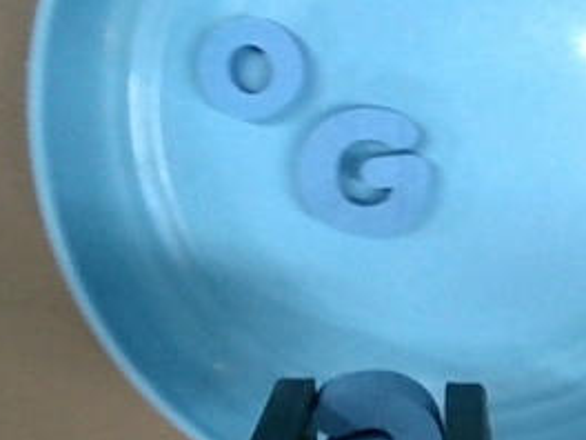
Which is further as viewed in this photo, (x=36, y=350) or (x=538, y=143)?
(x=36, y=350)

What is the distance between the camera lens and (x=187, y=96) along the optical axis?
0.21 metres

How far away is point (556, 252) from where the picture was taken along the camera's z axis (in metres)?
0.21

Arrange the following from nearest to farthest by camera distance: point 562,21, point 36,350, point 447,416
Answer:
point 447,416
point 562,21
point 36,350

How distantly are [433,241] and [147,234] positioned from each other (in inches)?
2.68

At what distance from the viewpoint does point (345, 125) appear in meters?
0.20

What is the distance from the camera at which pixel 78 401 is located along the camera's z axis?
0.23 m

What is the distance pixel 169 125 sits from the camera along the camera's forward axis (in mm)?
210

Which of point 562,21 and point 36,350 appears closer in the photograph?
point 562,21

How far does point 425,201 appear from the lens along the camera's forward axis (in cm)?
20.6

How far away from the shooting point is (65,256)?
7.97 inches

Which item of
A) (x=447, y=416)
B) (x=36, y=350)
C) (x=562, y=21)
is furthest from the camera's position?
(x=36, y=350)

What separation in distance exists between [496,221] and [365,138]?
38 mm

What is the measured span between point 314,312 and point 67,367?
0.07 meters

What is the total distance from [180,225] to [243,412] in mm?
47

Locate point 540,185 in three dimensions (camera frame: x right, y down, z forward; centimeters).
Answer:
(6.0, -0.8, 20.4)

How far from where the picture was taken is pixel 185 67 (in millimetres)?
206

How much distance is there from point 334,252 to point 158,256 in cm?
4.1

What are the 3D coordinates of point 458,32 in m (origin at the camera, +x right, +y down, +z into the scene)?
(0.039, -0.045, 0.199)

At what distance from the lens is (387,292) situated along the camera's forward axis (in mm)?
213

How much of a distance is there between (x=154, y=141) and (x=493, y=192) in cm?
8.2

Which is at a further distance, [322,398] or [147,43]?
[147,43]

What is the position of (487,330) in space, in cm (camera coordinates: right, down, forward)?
(4.8, 2.7, 21.2)
